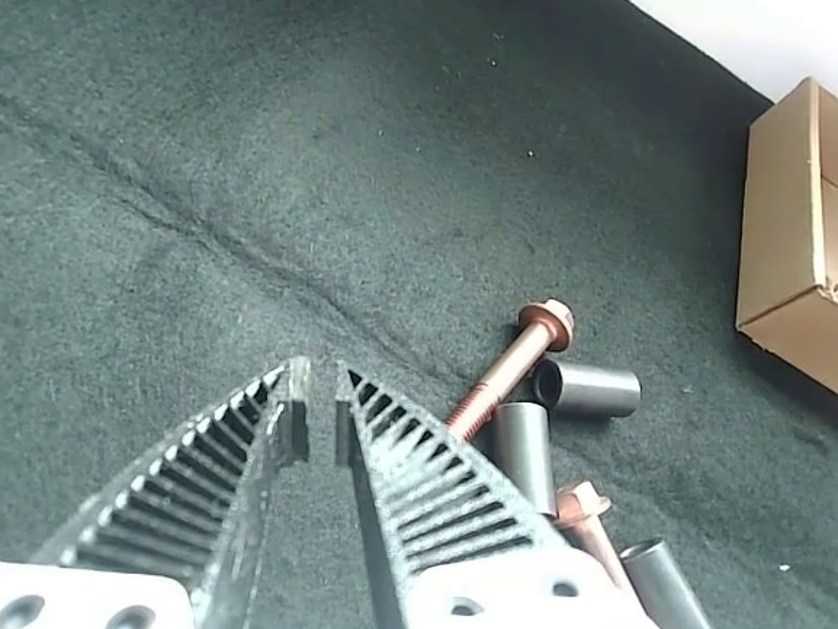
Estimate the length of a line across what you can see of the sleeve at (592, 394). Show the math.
Real size ≈ 3.7 cm
Endpoints: (525, 383), (640, 403)
Apparent size = √((640 - 525)² + (403 - 383)²) = 117 px
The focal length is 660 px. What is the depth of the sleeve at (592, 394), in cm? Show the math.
Depth = focal length × real size / apparent size = 660 × 3.7 / 117 = 20.9 cm
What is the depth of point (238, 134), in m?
0.22
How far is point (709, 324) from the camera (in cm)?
26.7
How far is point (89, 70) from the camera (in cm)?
20.5
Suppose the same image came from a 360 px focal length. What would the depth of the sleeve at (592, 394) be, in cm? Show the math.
Depth = focal length × real size / apparent size = 360 × 3.7 / 117 = 11.4 cm
